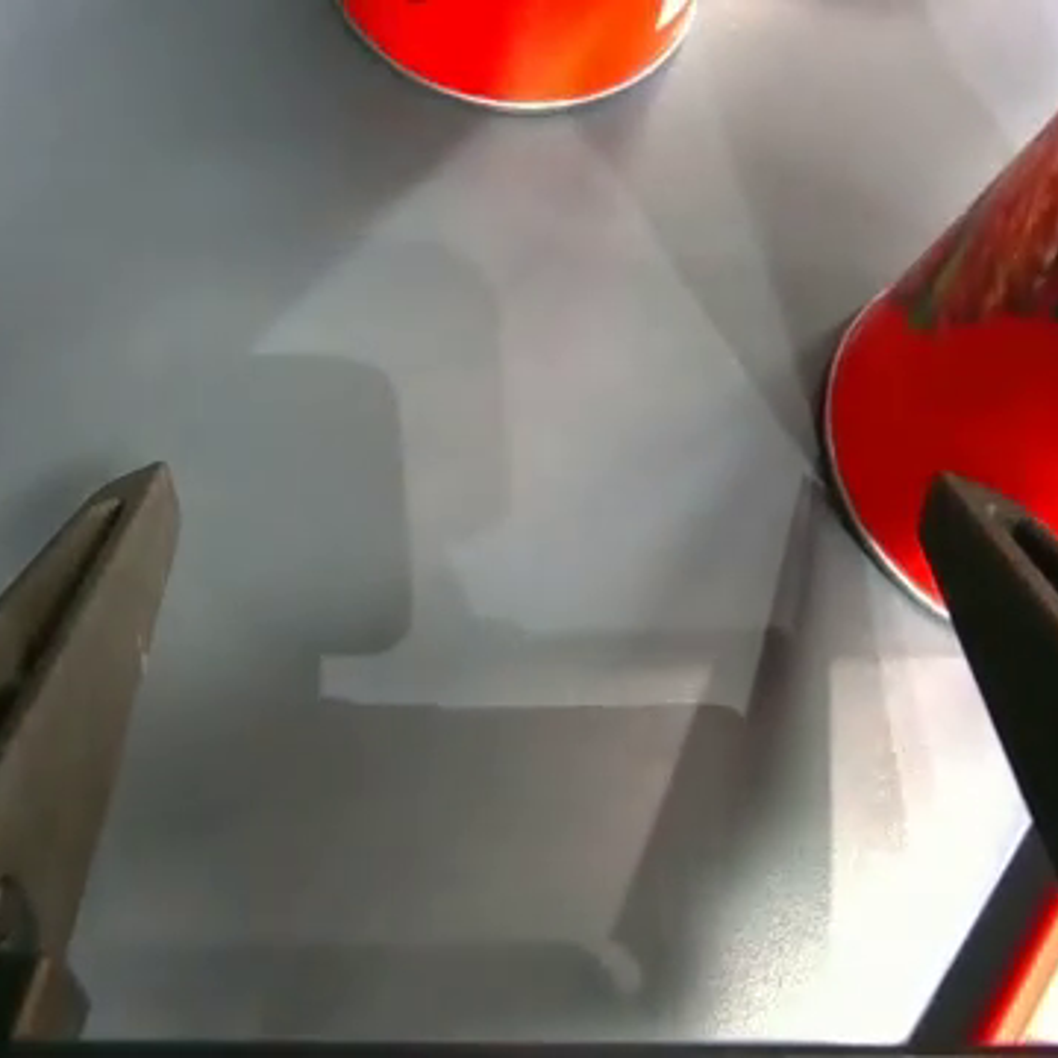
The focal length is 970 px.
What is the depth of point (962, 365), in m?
0.119
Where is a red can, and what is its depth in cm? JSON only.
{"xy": [506, 54], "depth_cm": 15.1}
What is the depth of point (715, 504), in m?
0.146
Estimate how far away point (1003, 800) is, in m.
0.136
